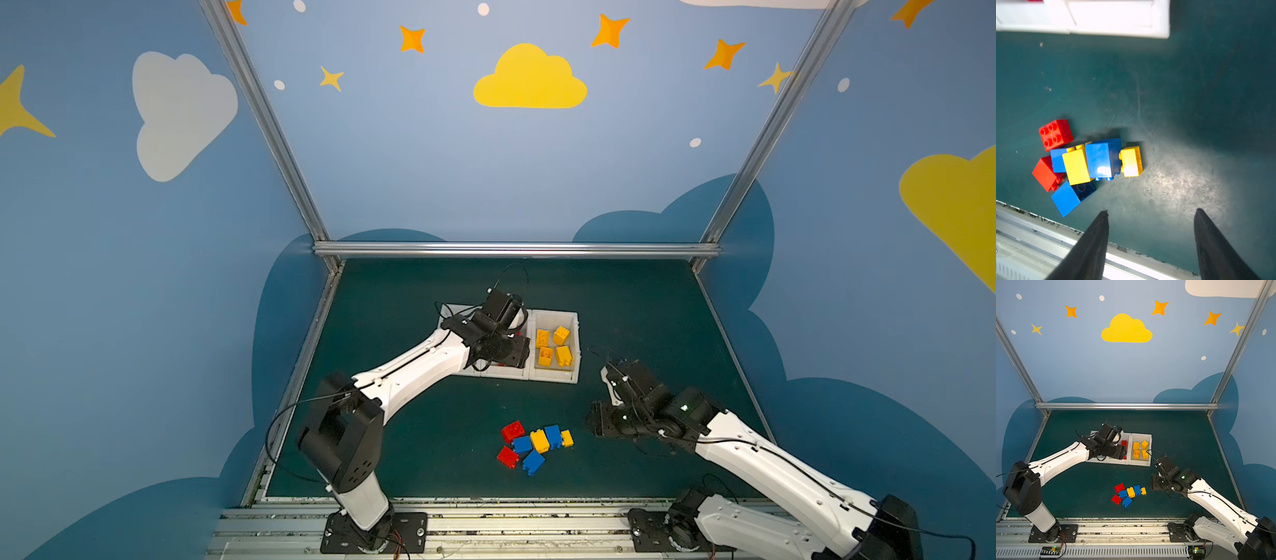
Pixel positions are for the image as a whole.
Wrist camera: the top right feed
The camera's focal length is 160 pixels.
viewer distance to the metal rail seen at <1024, 233>: 304 mm
spatial distance the metal rail seen at <1024, 233> to the spot at pixel <1127, 97>: 295 mm
the spot at pixel <1100, 264> depth (from camera): 88 mm
estimated depth of the spot at pixel <1028, 12>: 185 mm
direct distance the spot at pixel <1016, 17>–the spot at pixel <1028, 12>: 24 mm
distance camera to the spot at pixel <1016, 17>: 196 mm
depth to the spot at pixel <1195, 177>: 183 mm
